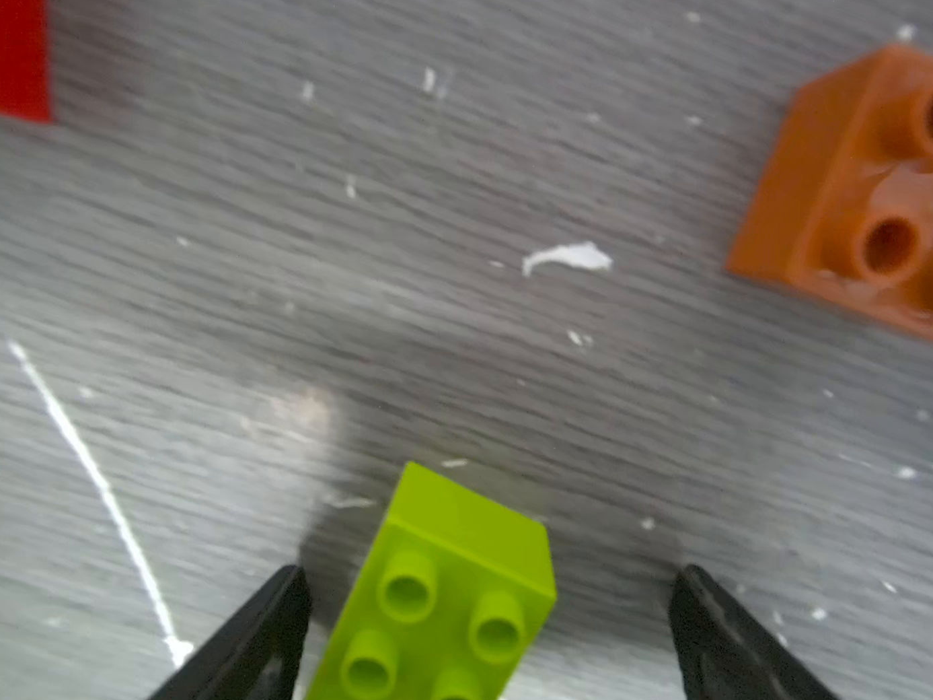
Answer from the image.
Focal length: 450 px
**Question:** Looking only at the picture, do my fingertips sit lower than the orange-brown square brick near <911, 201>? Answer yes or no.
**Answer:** yes

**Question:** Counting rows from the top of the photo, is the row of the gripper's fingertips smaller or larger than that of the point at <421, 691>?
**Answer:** smaller

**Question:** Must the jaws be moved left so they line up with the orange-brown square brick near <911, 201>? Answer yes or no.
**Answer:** no

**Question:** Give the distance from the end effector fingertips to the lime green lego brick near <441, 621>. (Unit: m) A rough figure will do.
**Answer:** 0.02 m

